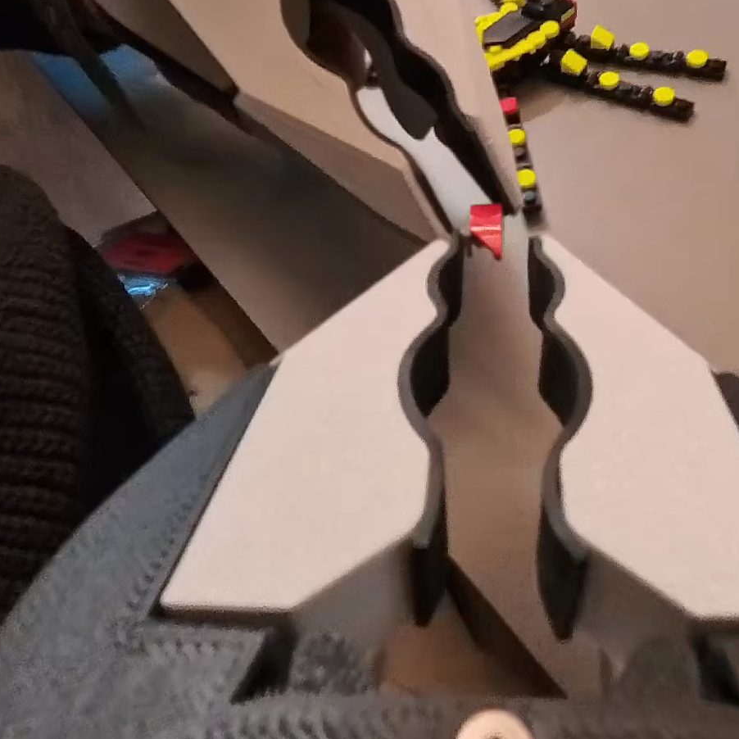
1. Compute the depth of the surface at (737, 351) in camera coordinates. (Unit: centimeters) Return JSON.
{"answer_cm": 18.7}
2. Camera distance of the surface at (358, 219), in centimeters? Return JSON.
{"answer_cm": 26.0}
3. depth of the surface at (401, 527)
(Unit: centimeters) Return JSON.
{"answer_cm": 7.4}
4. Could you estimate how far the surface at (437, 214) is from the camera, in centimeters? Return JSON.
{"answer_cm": 16.0}
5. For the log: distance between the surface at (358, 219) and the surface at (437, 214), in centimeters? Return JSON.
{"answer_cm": 10.5}
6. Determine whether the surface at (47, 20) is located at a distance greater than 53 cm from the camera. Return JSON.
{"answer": false}
